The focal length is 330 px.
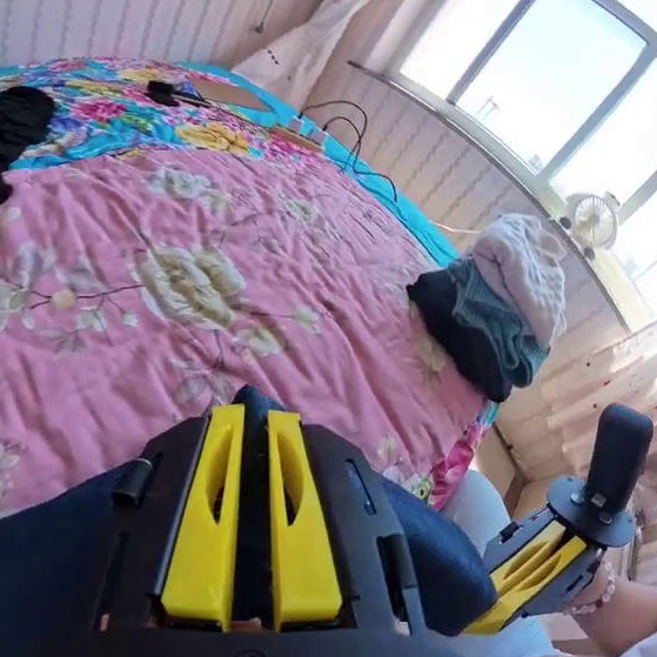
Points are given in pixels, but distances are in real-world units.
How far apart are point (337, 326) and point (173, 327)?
26.9 centimetres

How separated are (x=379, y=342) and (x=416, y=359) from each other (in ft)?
0.319

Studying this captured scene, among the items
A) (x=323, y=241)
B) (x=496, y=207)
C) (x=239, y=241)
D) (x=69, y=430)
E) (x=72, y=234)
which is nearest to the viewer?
(x=69, y=430)

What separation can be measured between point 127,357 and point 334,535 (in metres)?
0.385

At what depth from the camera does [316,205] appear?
2.691 feet

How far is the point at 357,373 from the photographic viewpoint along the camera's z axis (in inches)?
20.53

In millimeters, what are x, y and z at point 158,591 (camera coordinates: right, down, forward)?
(-33, 52, 46)

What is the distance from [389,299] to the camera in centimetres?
71.9

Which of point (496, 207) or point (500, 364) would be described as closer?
point (500, 364)

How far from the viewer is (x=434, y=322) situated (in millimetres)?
732

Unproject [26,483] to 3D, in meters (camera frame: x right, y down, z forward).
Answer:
(-0.292, 0.136, 0.206)

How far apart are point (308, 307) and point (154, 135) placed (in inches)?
25.45

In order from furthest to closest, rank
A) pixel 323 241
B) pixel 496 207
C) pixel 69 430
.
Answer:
pixel 496 207
pixel 323 241
pixel 69 430

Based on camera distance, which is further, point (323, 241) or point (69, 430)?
point (323, 241)

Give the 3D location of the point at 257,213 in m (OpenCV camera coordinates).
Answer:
(-0.136, -0.241, 0.664)

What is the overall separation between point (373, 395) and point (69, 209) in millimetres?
588

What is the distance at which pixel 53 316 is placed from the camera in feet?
1.092

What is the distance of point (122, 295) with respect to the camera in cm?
40.8

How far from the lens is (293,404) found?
427 millimetres

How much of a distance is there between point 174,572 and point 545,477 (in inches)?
88.13

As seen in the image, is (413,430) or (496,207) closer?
(413,430)

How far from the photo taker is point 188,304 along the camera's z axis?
0.454m

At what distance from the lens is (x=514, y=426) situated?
5.823ft
